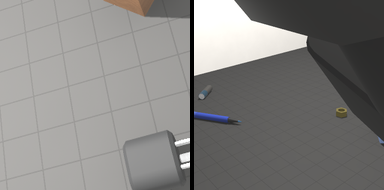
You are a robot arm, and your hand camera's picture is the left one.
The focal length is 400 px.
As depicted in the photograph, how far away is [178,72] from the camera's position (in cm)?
24.8

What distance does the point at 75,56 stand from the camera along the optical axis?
0.899 feet

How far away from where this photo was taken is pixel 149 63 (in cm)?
25.6

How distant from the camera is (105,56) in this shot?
26.7 centimetres

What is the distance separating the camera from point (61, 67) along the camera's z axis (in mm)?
275

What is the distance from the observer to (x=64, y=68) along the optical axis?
0.274m

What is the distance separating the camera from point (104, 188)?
24.1cm

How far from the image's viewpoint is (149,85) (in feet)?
0.825
